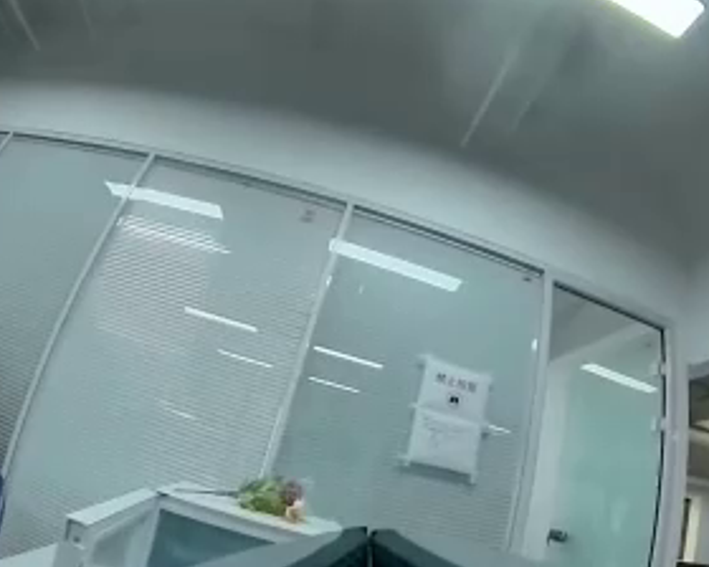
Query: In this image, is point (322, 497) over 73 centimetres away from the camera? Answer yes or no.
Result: yes
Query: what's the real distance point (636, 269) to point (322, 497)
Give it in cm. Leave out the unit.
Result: 240
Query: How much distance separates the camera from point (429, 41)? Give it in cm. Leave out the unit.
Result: 238
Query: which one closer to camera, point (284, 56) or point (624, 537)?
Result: point (624, 537)
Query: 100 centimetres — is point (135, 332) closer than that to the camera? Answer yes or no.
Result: no
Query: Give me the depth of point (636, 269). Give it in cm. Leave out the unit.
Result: 222
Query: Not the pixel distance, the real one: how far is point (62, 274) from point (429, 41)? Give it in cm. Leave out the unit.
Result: 262
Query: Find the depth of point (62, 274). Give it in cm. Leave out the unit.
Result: 174
